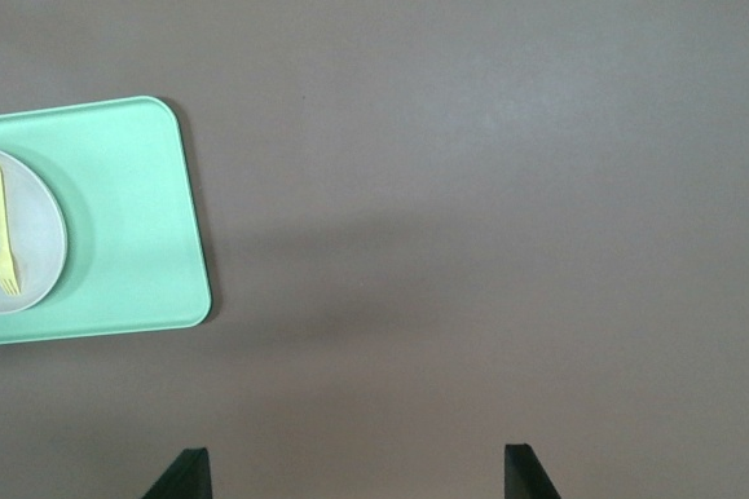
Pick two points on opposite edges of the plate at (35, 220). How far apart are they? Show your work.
Real span ≈ 17.7 cm
Opposite edges: (20, 163), (20, 310)
Span in pixels = 310 - 163 = 147 px
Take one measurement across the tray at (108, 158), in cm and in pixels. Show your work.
Real span ≈ 26.9 cm
Opposite edges: (73, 106), (93, 334)
Span in pixels = √((93 - 73)² + (334 - 106)²) = 229 px
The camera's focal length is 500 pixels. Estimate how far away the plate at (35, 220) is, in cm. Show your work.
Distance from the camera = focal length · real span / span in pixels = 500 · 17.7 / 147 = 60.2 cm
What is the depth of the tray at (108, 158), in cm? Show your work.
Distance from the camera = focal length · real span / span in pixels = 500 · 26.9 / 229 = 58.7 cm
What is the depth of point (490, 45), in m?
0.511
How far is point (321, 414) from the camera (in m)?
0.615
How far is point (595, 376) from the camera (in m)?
0.578
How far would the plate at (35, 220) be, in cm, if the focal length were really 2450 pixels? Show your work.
Distance from the camera = focal length · real span / span in pixels = 2450 · 17.7 / 147 = 295.0 cm
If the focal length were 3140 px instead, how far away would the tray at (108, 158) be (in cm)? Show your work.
Distance from the camera = focal length · real span / span in pixels = 3140 · 26.9 / 229 = 368.8 cm
